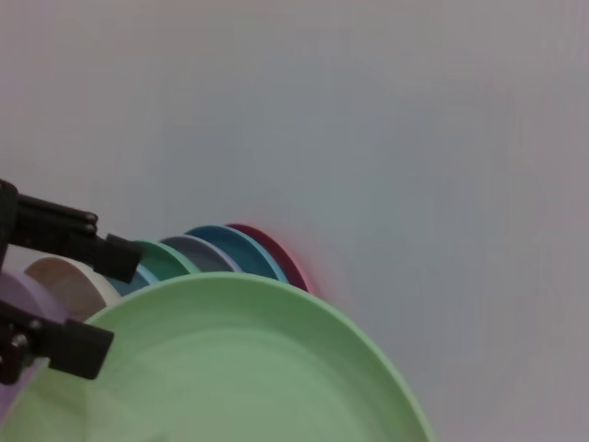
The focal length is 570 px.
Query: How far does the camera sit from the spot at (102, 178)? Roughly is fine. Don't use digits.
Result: fifty-nine centimetres
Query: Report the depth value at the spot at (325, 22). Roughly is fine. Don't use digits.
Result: forty-two centimetres
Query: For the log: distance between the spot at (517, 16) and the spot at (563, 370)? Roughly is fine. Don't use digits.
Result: twenty-three centimetres
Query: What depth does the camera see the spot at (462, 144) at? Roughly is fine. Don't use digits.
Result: thirty-eight centimetres
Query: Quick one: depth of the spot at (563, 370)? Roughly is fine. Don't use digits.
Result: thirty-seven centimetres
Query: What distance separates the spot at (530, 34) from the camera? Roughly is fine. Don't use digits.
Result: thirty-four centimetres
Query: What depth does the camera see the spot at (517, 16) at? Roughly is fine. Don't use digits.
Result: thirty-five centimetres
